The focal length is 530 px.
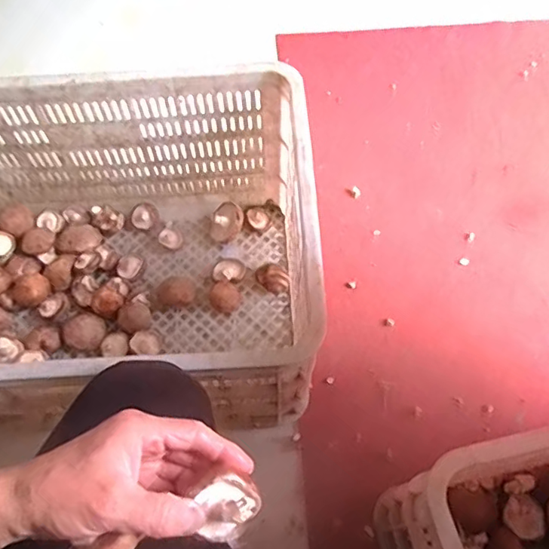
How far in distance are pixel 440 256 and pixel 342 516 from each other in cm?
44.2

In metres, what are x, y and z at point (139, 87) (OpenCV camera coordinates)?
(-0.179, -0.247, 0.702)

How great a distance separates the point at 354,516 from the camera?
28.11 inches

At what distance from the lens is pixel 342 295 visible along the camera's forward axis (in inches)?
34.27

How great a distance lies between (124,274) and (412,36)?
79.1 cm

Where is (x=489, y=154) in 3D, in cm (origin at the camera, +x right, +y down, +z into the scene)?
(39.7, -22.0, 99.7)

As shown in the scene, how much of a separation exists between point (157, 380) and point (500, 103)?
0.899m

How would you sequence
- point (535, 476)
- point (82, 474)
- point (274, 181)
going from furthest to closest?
point (274, 181) > point (535, 476) > point (82, 474)

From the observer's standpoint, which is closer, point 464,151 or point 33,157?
point 33,157

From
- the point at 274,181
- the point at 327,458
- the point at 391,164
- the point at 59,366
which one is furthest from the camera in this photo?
the point at 391,164

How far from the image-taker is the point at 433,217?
0.942 metres

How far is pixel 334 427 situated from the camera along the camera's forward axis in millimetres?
773

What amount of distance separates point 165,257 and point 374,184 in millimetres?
396

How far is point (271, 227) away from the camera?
92.2cm

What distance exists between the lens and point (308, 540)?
709 millimetres

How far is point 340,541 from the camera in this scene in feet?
2.309

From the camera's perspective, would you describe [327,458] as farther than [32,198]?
No

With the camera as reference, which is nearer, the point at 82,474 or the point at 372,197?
the point at 82,474

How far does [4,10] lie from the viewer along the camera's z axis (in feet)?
4.136

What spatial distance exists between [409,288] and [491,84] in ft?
1.599

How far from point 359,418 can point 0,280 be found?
58.6 cm

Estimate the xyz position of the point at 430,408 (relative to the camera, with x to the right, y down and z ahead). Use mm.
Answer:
(225, 193, 773)

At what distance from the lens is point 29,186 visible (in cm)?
86.3
